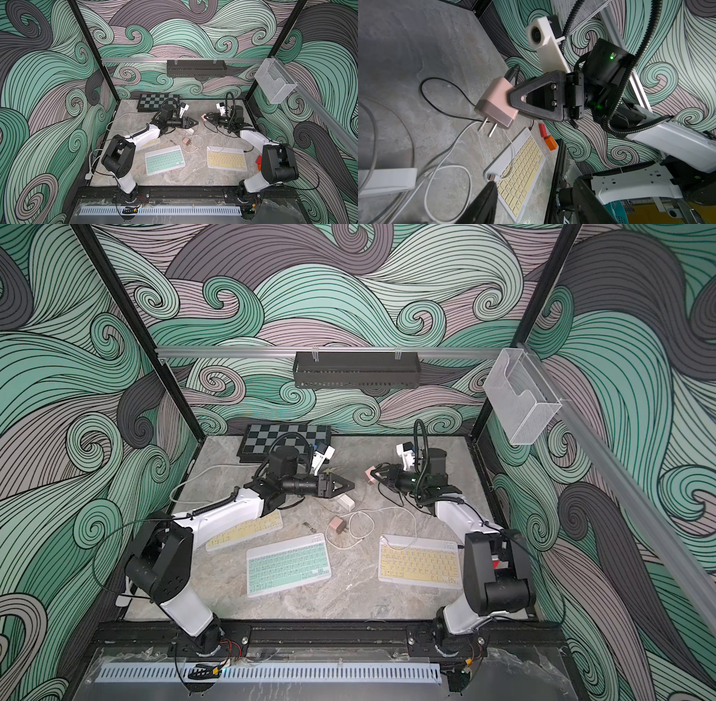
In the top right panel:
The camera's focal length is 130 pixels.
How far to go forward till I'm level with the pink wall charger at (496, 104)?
0.066 meters.
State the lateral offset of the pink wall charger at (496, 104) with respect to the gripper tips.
Left by 0.042 meters.
